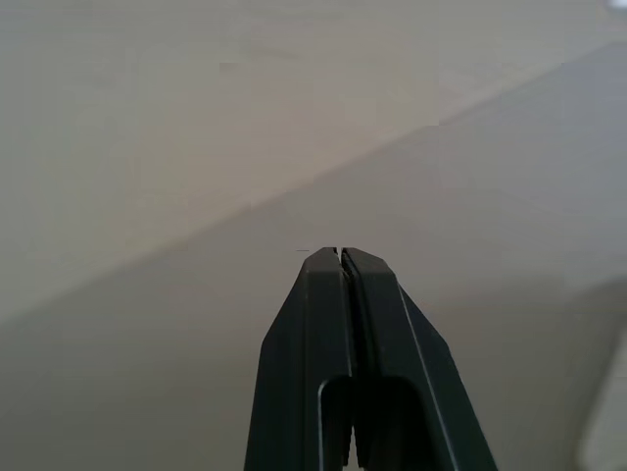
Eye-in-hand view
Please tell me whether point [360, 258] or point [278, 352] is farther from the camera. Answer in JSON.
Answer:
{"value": "point [360, 258]"}
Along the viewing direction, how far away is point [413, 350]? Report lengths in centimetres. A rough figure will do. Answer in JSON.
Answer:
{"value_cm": 6}
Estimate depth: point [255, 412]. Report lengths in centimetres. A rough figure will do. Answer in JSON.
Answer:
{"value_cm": 6}
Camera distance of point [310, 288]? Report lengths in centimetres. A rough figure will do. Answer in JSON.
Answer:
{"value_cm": 7}
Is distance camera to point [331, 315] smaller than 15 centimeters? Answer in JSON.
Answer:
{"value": true}
